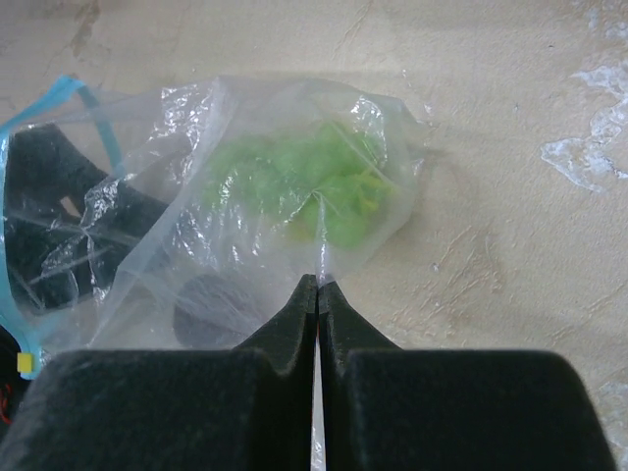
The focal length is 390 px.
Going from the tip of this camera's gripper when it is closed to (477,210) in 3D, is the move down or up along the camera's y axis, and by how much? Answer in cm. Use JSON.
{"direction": "up", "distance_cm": 3.2}

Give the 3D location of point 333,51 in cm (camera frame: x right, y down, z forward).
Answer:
(0.8, -12.3, 25.0)

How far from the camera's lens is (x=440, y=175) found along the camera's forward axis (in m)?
0.213

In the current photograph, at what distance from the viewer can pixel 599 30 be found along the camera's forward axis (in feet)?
0.585

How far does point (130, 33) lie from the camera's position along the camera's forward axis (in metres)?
0.359

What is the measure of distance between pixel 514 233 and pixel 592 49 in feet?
0.303

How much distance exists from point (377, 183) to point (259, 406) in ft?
0.625

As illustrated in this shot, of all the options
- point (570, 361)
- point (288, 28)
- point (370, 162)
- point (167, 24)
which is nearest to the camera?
point (570, 361)

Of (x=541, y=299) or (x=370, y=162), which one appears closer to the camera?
(x=541, y=299)

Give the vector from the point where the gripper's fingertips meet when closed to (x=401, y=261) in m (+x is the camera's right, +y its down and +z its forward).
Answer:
(0.048, -0.004, 0.073)

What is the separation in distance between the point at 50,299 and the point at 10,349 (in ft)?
0.674

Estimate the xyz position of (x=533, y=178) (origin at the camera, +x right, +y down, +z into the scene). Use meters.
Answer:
(0.106, -0.031, 0.190)

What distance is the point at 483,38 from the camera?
0.204 m

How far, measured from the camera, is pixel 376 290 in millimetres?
229

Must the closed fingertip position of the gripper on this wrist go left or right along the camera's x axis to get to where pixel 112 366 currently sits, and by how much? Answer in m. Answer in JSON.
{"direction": "left", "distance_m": 0.017}

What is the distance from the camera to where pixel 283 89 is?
0.866 ft

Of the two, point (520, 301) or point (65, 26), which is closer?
point (520, 301)

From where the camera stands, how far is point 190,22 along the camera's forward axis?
1.044 ft

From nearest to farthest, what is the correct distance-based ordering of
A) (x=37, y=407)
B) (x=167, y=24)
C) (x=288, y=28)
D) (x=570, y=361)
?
(x=37, y=407)
(x=570, y=361)
(x=288, y=28)
(x=167, y=24)

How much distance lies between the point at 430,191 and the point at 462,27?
91mm

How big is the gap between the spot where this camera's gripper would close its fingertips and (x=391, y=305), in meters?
0.089

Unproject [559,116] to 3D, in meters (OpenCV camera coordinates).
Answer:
(0.116, -0.061, 0.185)

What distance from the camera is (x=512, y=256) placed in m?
0.194

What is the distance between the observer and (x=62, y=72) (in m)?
0.417

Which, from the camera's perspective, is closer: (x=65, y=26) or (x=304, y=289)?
(x=304, y=289)

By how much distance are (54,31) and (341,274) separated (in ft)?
1.473
